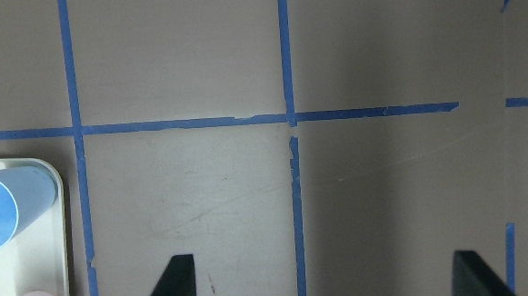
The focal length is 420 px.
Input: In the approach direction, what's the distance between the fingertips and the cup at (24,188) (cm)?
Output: 24.8 centimeters
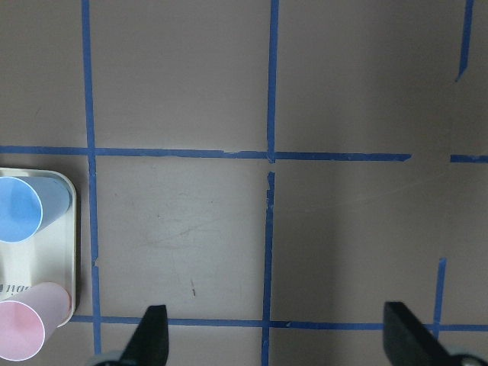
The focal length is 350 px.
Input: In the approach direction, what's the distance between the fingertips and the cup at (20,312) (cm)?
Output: 28.4 centimeters
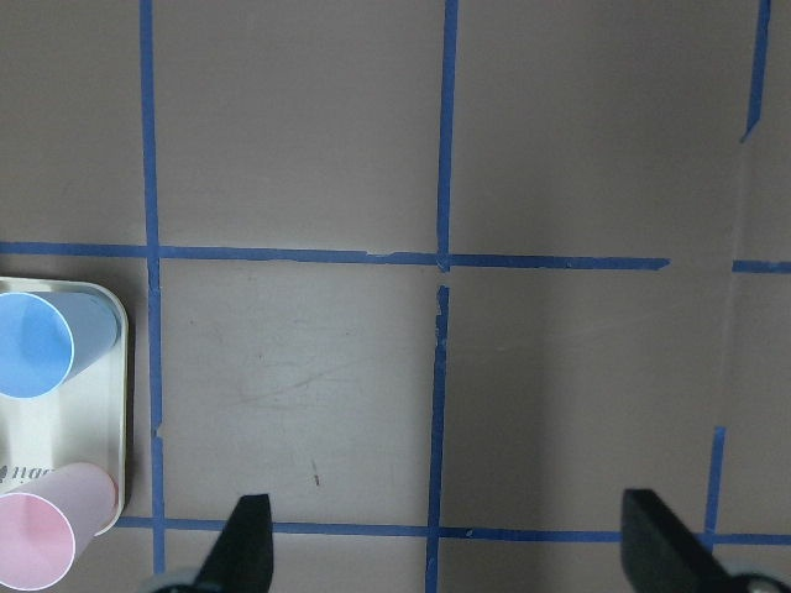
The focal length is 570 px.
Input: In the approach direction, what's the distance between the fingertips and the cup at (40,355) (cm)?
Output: 29.1 centimeters
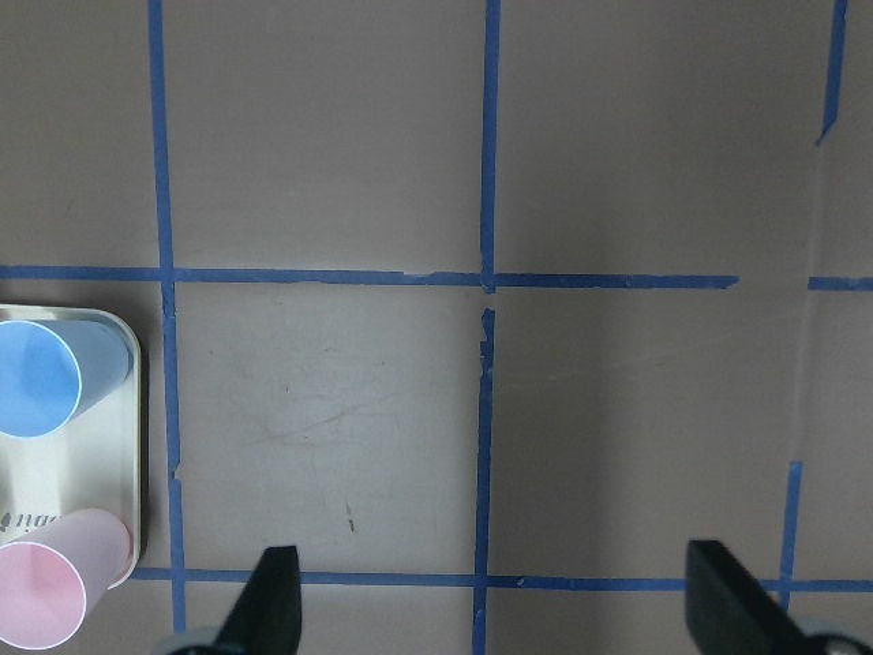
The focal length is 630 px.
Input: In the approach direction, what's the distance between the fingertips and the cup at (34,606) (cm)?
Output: 26.6 centimeters
